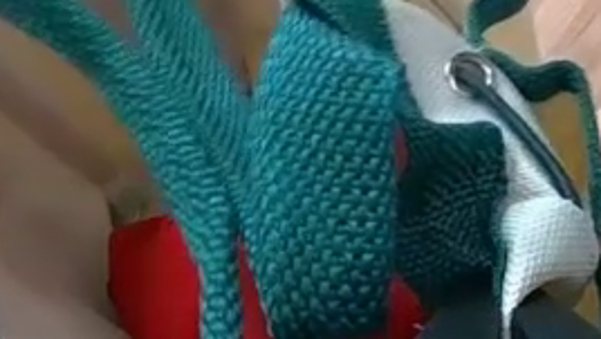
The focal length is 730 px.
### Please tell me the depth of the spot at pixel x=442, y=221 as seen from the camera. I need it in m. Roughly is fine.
0.11

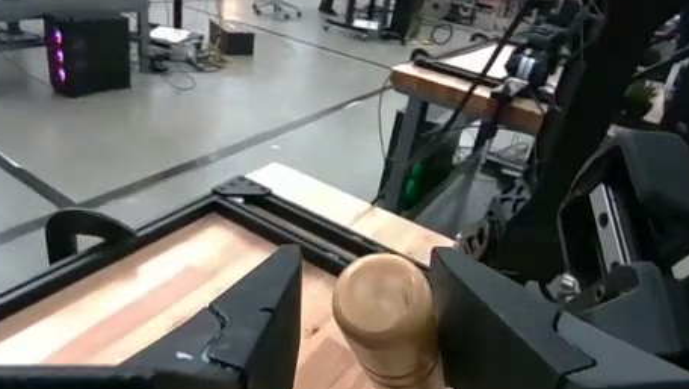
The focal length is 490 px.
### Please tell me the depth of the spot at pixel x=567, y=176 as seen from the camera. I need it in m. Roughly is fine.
0.42

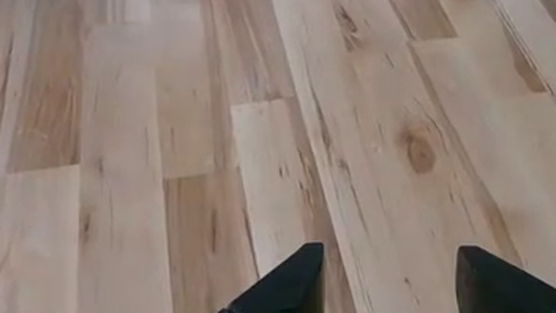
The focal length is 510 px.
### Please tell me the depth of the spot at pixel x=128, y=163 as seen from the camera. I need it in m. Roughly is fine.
0.31

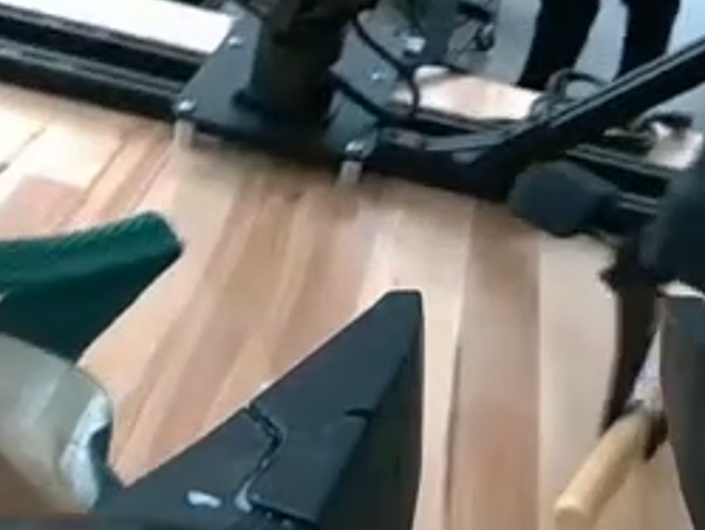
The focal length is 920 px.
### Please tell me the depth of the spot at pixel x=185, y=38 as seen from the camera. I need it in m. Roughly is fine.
0.69

